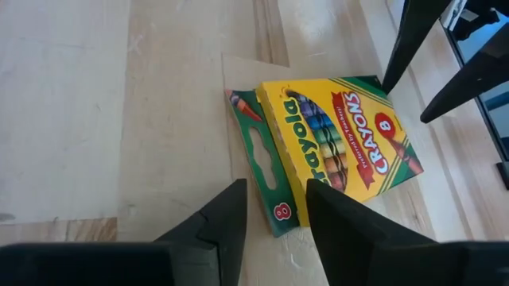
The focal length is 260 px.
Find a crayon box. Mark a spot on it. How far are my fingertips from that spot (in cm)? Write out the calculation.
Where the fingertips would meet: pixel (280, 190), depth ≈ 11.0 cm
Crayon box: pixel (343, 146), depth ≈ 13.4 cm
Ahead = object depth − fingertip depth = 13.4 − 11.0 = 2.4 cm
Right of the fingertips ≈ 3.6 cm
Down from the fingertips ≈ -1.9 cm
Straight-line distance = √(ahead² + right² + down²) = √(2.4² + 3.6² + (-1.9)²) = 4.7 cm
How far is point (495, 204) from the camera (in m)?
0.209
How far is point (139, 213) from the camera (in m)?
0.089
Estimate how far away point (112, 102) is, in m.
0.098
